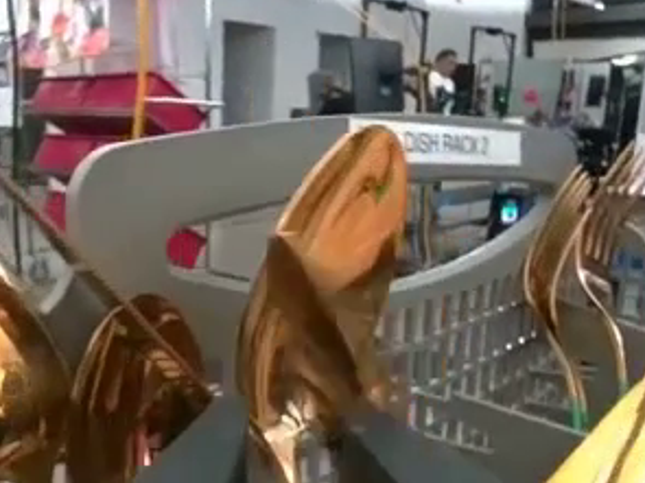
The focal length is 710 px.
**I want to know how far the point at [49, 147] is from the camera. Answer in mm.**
3795 mm or so.

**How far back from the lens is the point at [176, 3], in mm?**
Around 3559 mm.

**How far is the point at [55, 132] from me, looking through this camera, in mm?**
That's 3734 mm.

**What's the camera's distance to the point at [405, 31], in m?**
I'd say 4.971 m.

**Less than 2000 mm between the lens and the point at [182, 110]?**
No.

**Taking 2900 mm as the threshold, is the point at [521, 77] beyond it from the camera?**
Yes.

